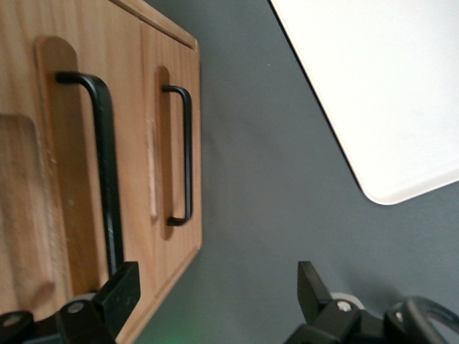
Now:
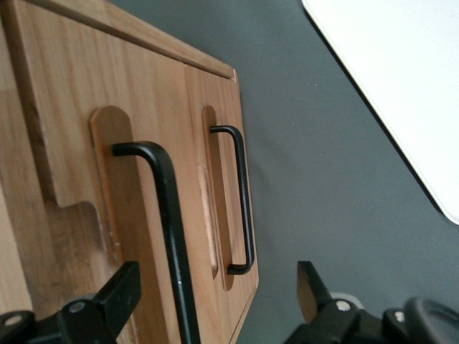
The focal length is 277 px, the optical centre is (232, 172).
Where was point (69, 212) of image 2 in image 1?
[8, 123]
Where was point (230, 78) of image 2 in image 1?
[191, 47]
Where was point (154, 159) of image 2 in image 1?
[94, 88]
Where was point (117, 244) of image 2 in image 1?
[54, 161]
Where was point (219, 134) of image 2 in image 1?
[171, 95]
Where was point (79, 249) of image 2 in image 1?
[15, 156]
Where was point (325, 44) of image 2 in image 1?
[281, 27]
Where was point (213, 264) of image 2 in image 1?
[153, 213]
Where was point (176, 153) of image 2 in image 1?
[124, 100]
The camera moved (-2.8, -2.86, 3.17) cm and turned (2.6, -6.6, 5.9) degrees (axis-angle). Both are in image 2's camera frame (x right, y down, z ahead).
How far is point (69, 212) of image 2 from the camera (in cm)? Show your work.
In image 1: (8, 123)
Lens distortion: small
Corrected for the turn = (8, 123) rotated by (-2.6, 6.6, -5.9) degrees = (55, 159)
Disparity in y = 159 − 212 = -53 px
Pixels from centre = 159 − 172 = -13 px
Depth = (focal length × move down − pixels from centre × move ahead) ÷ disparity = (277 × (-2.86) − (-13) × 3.17) ÷ (-53) = (-792.22 − (-41.21)) ÷ (-53) = -751.01 ÷ (-53) = 14.2 cm
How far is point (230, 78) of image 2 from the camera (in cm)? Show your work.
In image 1: (191, 47)
Lens distortion: small
Corrected for the turn = (191, 47) rotated by (-2.6, 6.6, -5.9) degrees = (212, 66)
Disparity in x = 212 − 230 = -18 px
Pixels from centre = 212 − 232 = -20 px
Depth = (focal length × move right − pixels from centre × move ahead) ÷ disparity = (277 × (-2.8) − (-20) × 3.17) ÷ (-18) = (-775.6 − (-63.4)) ÷ (-18) = -712.2 ÷ (-18) = 39.6 cm
